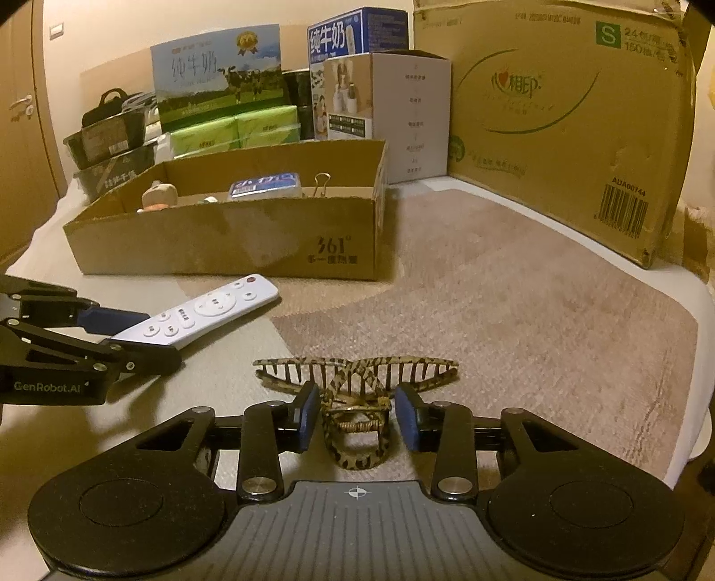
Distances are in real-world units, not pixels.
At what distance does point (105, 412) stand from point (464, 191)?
44.0 centimetres

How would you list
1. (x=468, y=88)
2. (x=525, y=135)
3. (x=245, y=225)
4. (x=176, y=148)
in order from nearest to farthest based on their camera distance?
(x=245, y=225), (x=525, y=135), (x=468, y=88), (x=176, y=148)

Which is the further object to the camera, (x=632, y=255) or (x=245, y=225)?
(x=632, y=255)

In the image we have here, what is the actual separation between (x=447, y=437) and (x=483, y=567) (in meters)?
0.04

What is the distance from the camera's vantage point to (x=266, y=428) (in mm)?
80

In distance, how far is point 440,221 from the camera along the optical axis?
12.77 inches

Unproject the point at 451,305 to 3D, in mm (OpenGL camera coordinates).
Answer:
(65, 3, -223)

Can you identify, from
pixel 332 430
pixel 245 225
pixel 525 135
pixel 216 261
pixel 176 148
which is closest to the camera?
pixel 332 430

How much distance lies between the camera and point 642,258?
0.25 meters

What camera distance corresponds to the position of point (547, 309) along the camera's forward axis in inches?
8.39

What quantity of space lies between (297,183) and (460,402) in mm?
287

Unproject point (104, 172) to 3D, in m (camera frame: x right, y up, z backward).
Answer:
(-0.508, 0.274, -0.486)

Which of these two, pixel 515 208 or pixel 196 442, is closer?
pixel 196 442

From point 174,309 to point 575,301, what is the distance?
29.3cm

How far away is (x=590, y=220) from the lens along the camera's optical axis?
29.3cm

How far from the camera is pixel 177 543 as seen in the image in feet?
0.12

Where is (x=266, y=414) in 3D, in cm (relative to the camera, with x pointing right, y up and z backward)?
(-2.5, -2.9, -8.7)

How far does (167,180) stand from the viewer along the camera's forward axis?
1.365 ft

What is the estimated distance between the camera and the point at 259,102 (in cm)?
57.8

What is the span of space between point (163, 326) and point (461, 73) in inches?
17.53

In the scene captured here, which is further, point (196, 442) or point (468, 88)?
point (468, 88)

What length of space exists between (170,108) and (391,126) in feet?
1.50

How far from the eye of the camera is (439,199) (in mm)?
374
